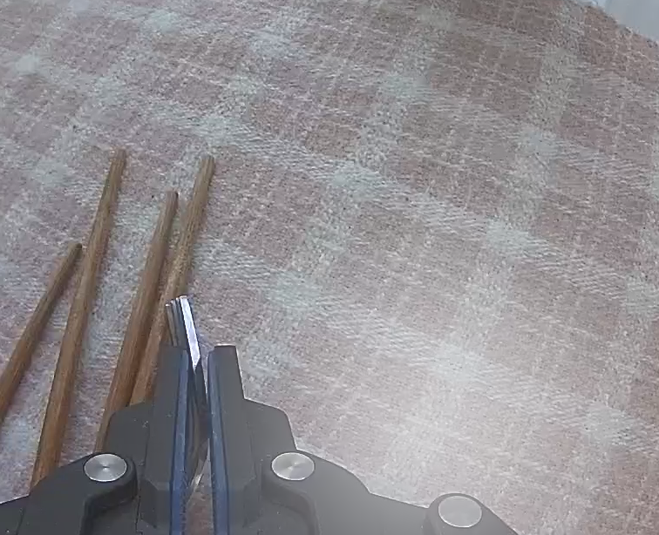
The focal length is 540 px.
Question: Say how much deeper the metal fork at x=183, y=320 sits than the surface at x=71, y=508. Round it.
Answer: 6 cm.

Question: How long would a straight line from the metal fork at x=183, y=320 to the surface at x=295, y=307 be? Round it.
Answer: 3 cm.

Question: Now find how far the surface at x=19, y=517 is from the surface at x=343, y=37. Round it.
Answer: 17 cm.

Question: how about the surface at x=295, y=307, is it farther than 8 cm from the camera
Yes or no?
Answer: Yes.

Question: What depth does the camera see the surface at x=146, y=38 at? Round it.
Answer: 19 cm.

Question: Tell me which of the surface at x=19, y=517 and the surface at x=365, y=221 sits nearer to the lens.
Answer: The surface at x=19, y=517.

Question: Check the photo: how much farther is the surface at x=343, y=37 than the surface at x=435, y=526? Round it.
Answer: 11 cm.

